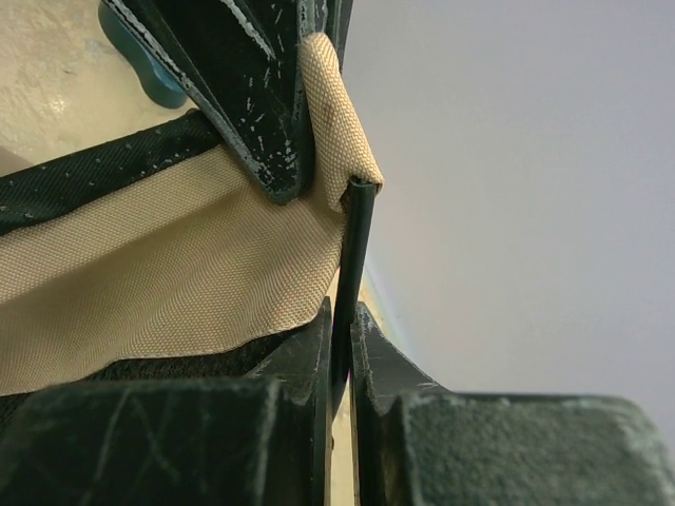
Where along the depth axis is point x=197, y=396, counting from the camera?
about 3.3 centimetres

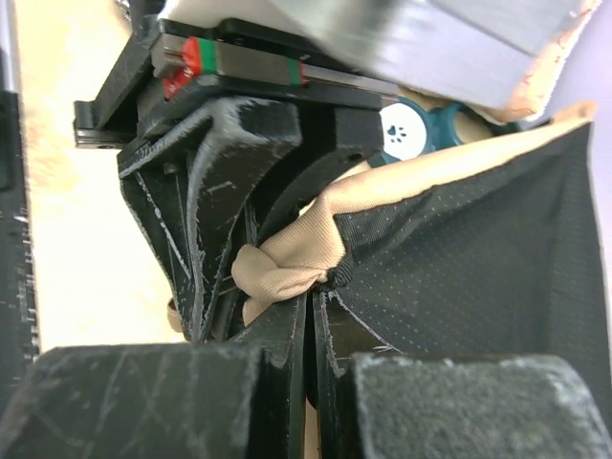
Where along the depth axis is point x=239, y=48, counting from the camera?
about 8.3 centimetres

